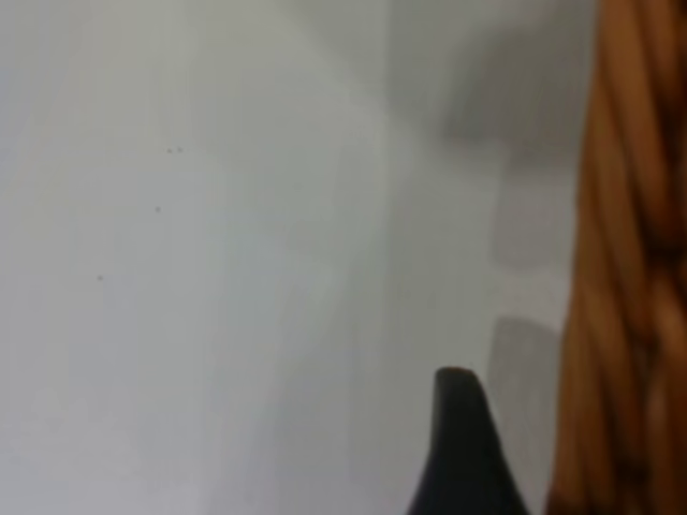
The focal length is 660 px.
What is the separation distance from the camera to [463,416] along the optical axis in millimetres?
105

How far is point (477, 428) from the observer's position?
0.102 metres

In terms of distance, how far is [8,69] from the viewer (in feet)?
0.866

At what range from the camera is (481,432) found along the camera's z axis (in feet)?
0.330

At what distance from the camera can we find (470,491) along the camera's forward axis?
3.37 inches

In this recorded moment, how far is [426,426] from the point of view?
187mm

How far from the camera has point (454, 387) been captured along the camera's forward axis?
0.116 m

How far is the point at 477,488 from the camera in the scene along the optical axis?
86mm
